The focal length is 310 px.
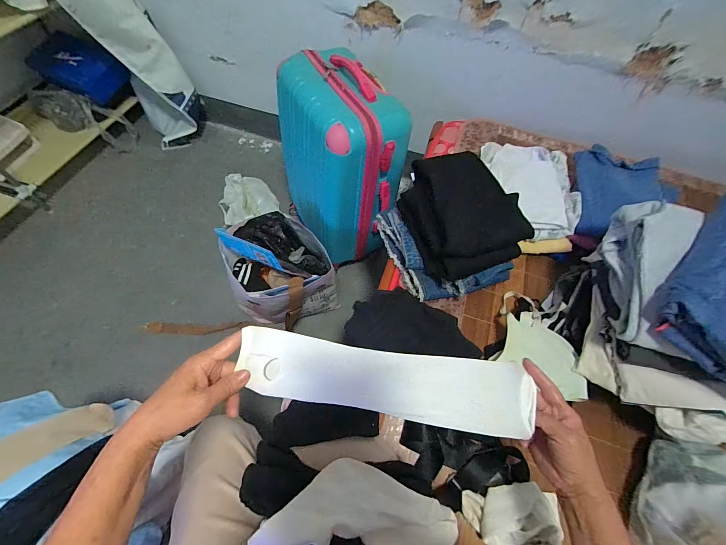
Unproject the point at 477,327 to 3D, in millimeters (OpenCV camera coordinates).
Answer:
(245, 118, 671)

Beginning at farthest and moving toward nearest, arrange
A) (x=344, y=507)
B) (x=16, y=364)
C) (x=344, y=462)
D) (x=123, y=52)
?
(x=123, y=52), (x=16, y=364), (x=344, y=462), (x=344, y=507)

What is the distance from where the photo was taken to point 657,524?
474mm

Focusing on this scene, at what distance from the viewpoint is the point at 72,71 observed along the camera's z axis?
128.5cm

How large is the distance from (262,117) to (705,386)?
1758mm

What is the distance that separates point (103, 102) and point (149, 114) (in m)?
0.165

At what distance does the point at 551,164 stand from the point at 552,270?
0.277 metres

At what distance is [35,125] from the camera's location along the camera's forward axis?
4.260 ft

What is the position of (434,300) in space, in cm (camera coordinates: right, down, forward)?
(16.0, 6.3, 70.1)

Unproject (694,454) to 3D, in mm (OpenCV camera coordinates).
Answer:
(537, 295, 509)

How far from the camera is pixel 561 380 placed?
0.579 m

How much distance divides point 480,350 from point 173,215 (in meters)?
1.307

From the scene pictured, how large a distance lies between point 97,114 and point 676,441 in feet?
6.908

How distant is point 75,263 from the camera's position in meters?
1.182

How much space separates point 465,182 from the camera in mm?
627

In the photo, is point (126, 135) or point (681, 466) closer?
point (681, 466)

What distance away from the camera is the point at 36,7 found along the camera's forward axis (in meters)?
1.045

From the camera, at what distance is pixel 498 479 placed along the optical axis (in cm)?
54.1

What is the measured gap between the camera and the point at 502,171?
32.77 inches

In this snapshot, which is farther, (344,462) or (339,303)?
(339,303)

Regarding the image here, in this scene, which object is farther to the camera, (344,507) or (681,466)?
(681,466)

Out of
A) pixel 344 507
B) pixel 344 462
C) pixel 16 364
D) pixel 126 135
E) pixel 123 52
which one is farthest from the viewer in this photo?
pixel 126 135

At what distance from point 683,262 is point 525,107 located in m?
0.851
